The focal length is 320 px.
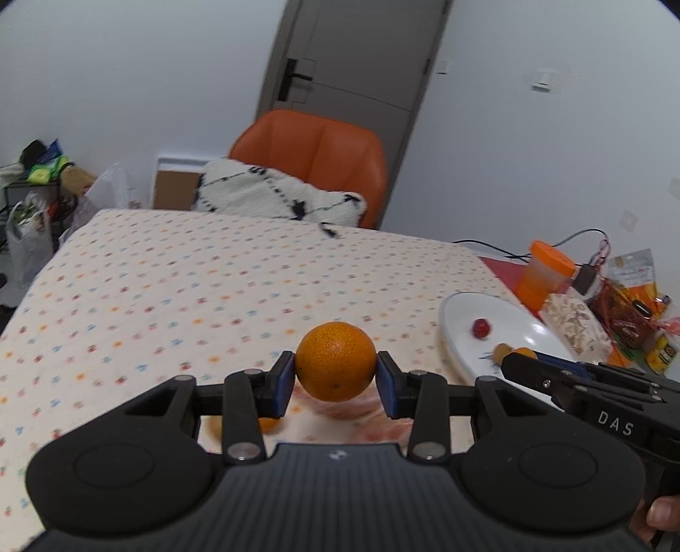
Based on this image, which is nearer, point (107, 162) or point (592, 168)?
point (592, 168)

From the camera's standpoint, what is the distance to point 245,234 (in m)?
0.441

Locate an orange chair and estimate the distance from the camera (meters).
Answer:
(315, 161), 0.919 meters

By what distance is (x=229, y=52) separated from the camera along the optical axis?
1.173m

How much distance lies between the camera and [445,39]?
132.5 centimetres

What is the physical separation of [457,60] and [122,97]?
173.0cm

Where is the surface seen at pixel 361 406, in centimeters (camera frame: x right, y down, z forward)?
(1.8, 9.4, 23.1)

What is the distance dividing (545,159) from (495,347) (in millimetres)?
935

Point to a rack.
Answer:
(33, 184)

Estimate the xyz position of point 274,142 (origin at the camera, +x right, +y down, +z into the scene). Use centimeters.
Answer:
(-19.1, -42.6, 87.3)

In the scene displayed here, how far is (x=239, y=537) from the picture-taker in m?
0.036

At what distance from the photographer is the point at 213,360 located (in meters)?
0.243

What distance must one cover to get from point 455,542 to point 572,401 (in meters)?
0.138

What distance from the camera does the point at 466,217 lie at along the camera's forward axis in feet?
4.194

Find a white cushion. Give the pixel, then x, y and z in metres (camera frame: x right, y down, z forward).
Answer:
[276,198], at (-0.162, -0.228, 0.811)

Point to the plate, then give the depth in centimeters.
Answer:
[459,314], 36.1 centimeters

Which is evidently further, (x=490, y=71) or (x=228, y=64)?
(x=228, y=64)

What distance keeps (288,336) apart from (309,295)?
7.5cm

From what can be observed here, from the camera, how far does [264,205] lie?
800mm

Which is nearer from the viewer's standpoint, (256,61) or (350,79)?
(256,61)

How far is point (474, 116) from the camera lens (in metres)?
1.204
